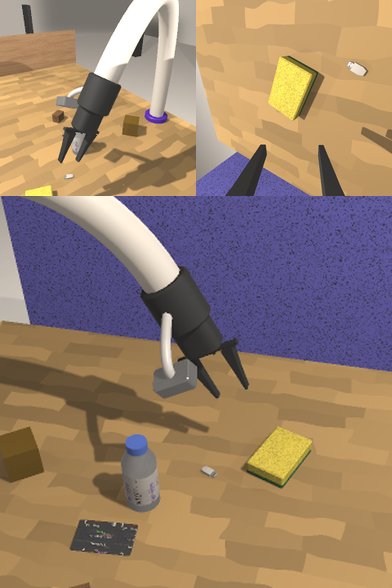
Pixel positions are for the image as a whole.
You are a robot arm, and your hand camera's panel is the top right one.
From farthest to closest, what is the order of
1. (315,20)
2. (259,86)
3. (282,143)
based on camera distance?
1. (282,143)
2. (259,86)
3. (315,20)

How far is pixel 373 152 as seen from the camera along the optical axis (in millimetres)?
203

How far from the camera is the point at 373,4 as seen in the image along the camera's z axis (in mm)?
147

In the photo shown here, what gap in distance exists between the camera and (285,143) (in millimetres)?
313

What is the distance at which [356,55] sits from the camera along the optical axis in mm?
172

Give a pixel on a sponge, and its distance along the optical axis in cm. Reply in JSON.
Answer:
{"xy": [291, 86], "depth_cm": 21.9}

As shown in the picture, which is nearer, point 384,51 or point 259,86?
point 384,51

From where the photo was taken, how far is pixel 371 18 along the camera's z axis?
0.497 ft

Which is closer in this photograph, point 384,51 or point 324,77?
point 384,51

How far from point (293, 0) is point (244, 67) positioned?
171 millimetres

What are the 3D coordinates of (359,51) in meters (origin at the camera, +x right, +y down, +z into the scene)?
(0.086, -0.060, 0.169)

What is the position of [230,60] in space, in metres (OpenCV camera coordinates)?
(-0.144, -0.085, 0.322)

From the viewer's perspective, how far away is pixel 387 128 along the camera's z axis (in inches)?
7.09

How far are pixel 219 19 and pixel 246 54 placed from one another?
3.79 inches

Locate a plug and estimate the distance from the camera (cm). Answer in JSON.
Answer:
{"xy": [356, 68], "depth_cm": 17.3}

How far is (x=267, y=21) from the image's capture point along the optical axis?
0.232 metres

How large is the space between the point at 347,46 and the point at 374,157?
17.6 cm

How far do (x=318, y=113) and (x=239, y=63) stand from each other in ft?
0.674

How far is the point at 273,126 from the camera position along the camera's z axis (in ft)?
1.037
